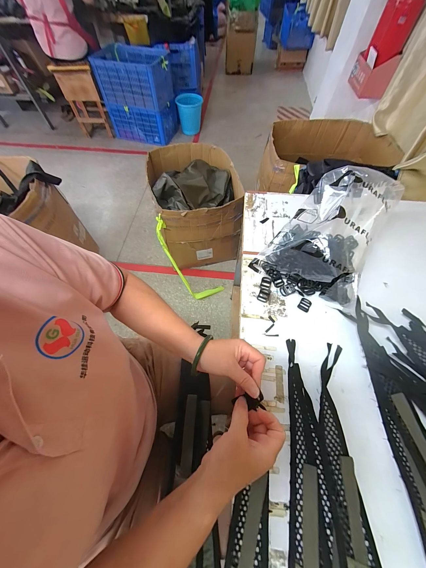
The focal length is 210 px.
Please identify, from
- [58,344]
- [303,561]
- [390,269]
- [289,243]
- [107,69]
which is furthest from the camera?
[107,69]

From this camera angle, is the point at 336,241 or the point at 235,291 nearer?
the point at 336,241

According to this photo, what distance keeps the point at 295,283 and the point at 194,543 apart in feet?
1.56

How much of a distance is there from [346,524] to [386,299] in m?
0.45

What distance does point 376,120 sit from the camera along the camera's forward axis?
1.21 meters

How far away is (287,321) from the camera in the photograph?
1.607 feet

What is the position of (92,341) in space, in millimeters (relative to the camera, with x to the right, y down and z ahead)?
(-146, 70, 252)

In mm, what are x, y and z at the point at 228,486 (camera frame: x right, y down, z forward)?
(17, 233, 239)

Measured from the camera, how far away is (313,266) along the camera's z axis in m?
0.53

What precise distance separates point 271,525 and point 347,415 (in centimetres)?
21.8

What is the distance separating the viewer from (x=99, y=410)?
0.25 meters

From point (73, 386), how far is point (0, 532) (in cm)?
10.1

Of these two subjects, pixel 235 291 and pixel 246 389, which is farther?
pixel 235 291

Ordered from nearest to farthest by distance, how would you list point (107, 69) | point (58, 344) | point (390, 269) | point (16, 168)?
point (58, 344) < point (390, 269) < point (16, 168) < point (107, 69)

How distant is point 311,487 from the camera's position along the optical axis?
34.2 centimetres

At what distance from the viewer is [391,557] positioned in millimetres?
302

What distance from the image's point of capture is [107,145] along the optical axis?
221.7cm

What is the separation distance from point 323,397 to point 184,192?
3.327ft

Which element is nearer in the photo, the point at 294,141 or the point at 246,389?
the point at 246,389

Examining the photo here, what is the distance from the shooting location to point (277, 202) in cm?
68.5

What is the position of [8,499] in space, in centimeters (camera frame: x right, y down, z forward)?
(-15.6, 16.4, 15.9)

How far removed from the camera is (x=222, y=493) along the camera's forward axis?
0.24 meters

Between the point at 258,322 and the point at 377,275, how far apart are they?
0.34 meters
